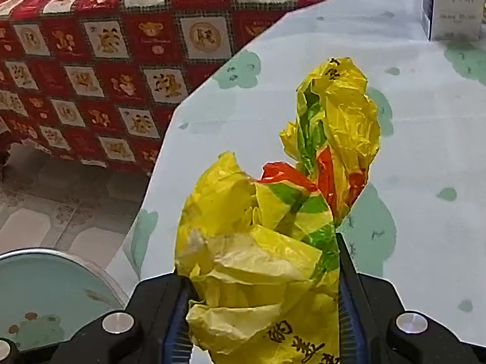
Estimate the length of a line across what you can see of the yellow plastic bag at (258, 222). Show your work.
Actual span ≈ 3.7 cm
Edge pixels: (183, 209), (335, 236)
Apparent span = √((335 − 183)² + (236 − 209)²) = 154 px
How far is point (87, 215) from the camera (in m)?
1.078
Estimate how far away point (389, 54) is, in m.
0.362
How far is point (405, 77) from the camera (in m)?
0.336
